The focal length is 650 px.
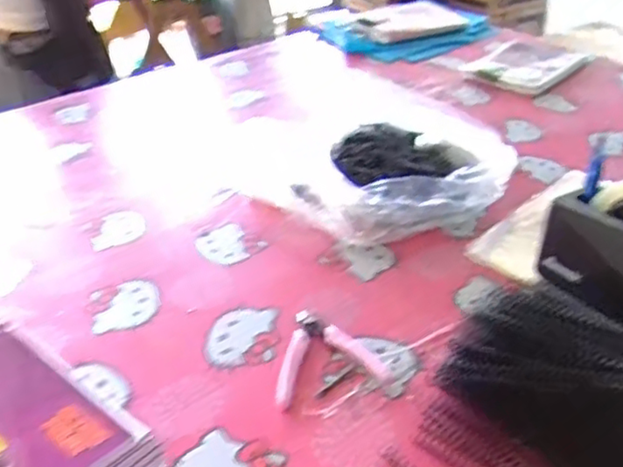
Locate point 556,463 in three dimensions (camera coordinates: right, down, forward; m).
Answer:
(0.192, 0.180, 0.503)

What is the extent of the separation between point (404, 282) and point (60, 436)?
1.310 feet

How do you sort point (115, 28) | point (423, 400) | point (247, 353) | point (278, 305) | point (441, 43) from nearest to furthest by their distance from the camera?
1. point (423, 400)
2. point (247, 353)
3. point (278, 305)
4. point (441, 43)
5. point (115, 28)

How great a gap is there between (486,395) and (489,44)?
980 mm

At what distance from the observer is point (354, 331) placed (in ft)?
2.128

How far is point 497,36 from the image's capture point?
4.462 ft

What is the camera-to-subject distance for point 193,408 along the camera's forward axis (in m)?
0.560

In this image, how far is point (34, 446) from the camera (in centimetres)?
36.6

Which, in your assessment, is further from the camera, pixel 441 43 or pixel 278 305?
pixel 441 43

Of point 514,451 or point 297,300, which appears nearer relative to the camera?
point 514,451

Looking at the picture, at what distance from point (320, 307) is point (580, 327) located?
26.4 cm

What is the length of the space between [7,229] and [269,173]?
33.2 cm

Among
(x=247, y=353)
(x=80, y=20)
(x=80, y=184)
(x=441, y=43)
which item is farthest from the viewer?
(x=80, y=20)

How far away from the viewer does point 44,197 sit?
940 mm

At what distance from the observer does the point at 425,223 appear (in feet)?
2.492

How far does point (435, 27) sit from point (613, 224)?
34.86 inches

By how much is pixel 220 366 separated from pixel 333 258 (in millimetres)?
190

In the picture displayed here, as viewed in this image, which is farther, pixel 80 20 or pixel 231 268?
pixel 80 20

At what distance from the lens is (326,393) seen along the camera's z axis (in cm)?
57.5

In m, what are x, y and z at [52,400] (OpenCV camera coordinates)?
(-0.153, 0.098, 0.393)

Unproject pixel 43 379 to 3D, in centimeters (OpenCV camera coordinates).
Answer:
(-16.4, 9.0, 40.7)

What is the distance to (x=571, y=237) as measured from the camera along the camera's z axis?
63.0 cm

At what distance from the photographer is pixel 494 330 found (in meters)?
0.527
